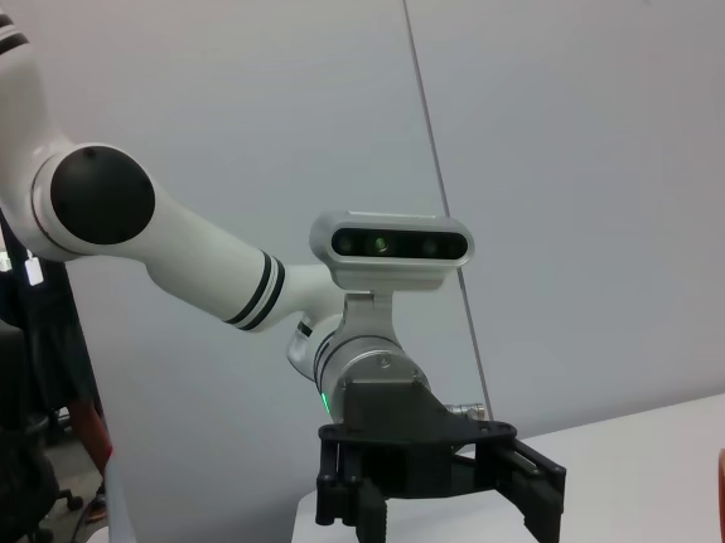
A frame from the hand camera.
Input: Judging from the image, how far is the surface at <568, 234> from the surface at <170, 82> in centimeters?
Output: about 45.6 centimetres
Input: Range to the surface at <697, 66> in centimeters?
Output: about 83.0 centimetres
Input: What's the as-the-crow-flies distance from the surface at <63, 77> to the surface at <697, 66> in centimeters?
Output: about 67.1 centimetres
Input: Please report the distance between the lens and the surface at <63, 77>. Give it in centimeters.
Output: about 79.9 centimetres
Input: What's the camera depth reading for the surface at <568, 234> in centimeters?
Output: about 84.2 centimetres
